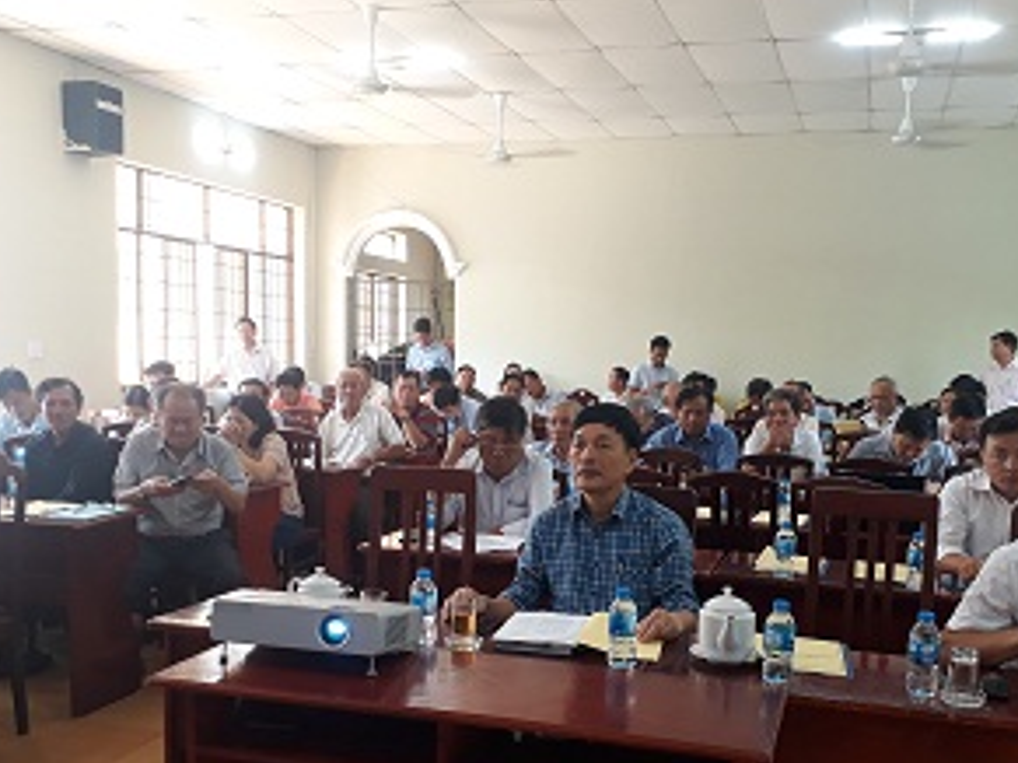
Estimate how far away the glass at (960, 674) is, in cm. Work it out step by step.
Opposite edges: (962, 647), (962, 708)
Actual span ≈ 12.2 cm
Apparent span = 708 - 647 = 61 px
Focal length ≈ 1090 px
Distance = focal length × actual span / apparent span = 1090 × 12.2 / 61 = 218.0 cm
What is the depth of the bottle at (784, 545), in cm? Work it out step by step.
Opposite edges: (785, 522), (783, 574)
Actual span ≈ 16.2 cm
Apparent span = √((785 - 783)² + (574 - 522)²) = 52 px
Distance = focal length × actual span / apparent span = 1090 × 16.2 / 52 = 339.6 cm
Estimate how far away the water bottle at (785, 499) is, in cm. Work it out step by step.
Opposite edges: (784, 478), (783, 525)
Actual span ≈ 19.8 cm
Apparent span = √((784 - 783)² + (525 - 478)²) = 47 px
Distance = focal length × actual span / apparent span = 1090 × 19.8 / 47 = 459.2 cm
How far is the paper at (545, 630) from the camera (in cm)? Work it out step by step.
Opposite edges: (493, 632), (581, 638)
Actual span ≈ 20.6 cm
Apparent span = √((581 - 493)² + (638 - 632)²) = 88 px
Distance = focal length × actual span / apparent span = 1090 × 20.6 / 88 = 255.2 cm
